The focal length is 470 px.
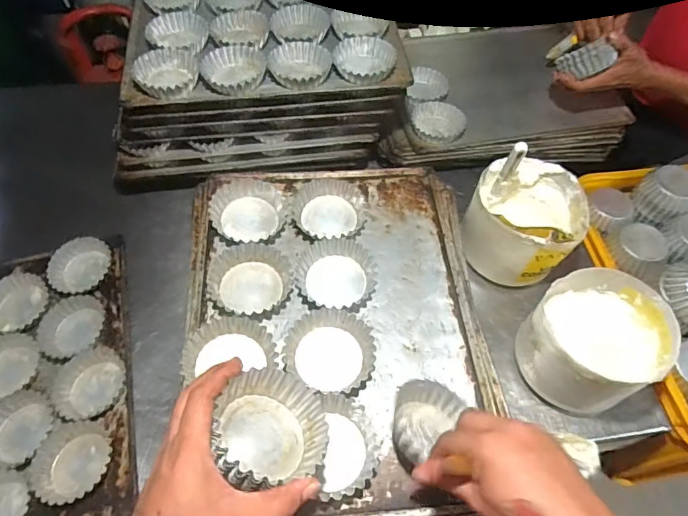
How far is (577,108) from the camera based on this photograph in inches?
37.34

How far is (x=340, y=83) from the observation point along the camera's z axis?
2.418 ft

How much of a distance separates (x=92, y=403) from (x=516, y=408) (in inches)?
23.82

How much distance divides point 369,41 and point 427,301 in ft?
1.500

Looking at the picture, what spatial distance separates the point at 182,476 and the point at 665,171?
941 millimetres

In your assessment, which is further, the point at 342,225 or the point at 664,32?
the point at 664,32

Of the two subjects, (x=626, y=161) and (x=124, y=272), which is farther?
(x=626, y=161)

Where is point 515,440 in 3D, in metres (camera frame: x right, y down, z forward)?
(0.137, 0.146, 0.377)

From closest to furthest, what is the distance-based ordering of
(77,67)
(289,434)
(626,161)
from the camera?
(289,434) < (626,161) < (77,67)

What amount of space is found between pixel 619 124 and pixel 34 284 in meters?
1.094

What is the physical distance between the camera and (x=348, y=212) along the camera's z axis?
66.2cm

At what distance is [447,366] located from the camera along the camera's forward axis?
1.776 ft

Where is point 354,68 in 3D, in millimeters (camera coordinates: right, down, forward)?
(18, -314, 782)

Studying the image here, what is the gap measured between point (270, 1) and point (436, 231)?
0.539 meters

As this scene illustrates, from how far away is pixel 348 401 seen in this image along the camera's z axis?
497 millimetres

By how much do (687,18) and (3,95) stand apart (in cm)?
143.8

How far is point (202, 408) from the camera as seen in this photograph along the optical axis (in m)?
0.355

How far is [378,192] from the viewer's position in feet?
2.235

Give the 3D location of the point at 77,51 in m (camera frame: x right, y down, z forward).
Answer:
(-0.719, -0.557, 1.271)

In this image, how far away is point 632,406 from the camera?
0.688 metres

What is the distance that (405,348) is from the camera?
0.556 meters

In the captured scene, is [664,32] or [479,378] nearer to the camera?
[479,378]

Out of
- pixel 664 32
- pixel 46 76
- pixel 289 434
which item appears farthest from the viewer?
pixel 46 76
